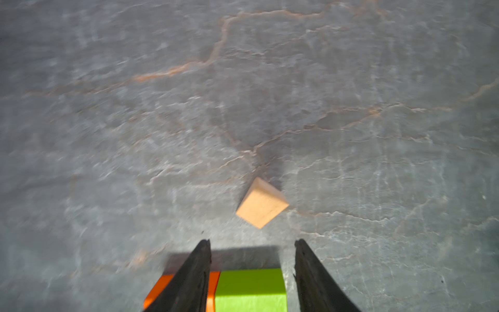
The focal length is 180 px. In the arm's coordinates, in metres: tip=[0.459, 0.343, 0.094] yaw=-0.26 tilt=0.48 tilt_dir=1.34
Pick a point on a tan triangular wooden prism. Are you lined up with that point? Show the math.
Tan triangular wooden prism: at (264, 203)
Spot straight below the gripper: (252, 213)
Offset right in the picture ≈ 0.011 m
Offset up in the picture ≈ 0.010 m
Picture right, in the arm's axes = (cos(yaw), sin(yaw)) = (cos(-0.26), sin(-0.26)) = (0.966, -0.257)
Picture up, in the arm's axes = (-sin(yaw), cos(yaw)) = (0.257, 0.966)
Move = offset right · picture right + offset up · picture up = 0.011 · (0.966, -0.257) + 0.010 · (0.257, 0.966) = (0.013, 0.007) m
New position = tip + move = (0.459, 0.343) + (0.013, 0.007) = (0.472, 0.350) m
Length of the move = √(0.013² + 0.007²) = 0.015 m
Lined up (within 0.02 m)? 0.015 < 0.02, so yes
